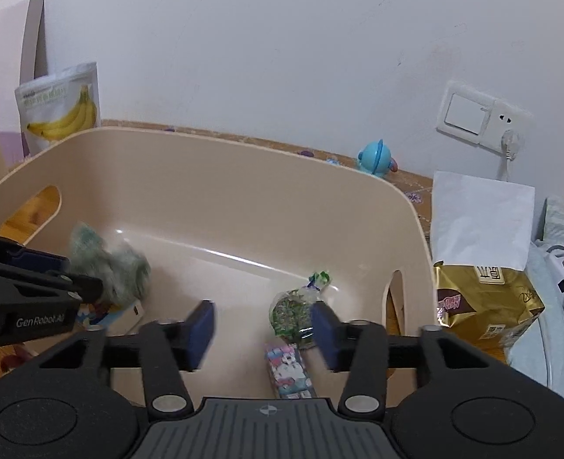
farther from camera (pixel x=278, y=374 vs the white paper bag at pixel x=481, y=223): the white paper bag at pixel x=481, y=223
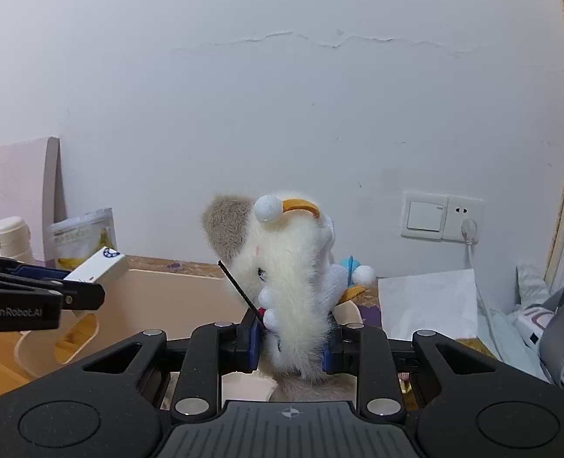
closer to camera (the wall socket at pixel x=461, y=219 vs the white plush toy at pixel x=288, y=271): the white plush toy
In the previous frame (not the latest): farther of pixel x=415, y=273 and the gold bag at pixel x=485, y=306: the gold bag at pixel x=485, y=306
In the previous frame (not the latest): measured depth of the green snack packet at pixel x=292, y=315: 0.236 m
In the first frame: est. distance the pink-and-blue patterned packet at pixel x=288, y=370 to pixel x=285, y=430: 0.165 m
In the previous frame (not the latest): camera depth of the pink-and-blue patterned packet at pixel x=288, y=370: 0.204 m
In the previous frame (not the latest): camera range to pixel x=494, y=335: 0.231 m
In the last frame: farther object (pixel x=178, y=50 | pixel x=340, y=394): pixel x=178, y=50
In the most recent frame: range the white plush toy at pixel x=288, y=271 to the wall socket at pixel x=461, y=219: 0.572 m
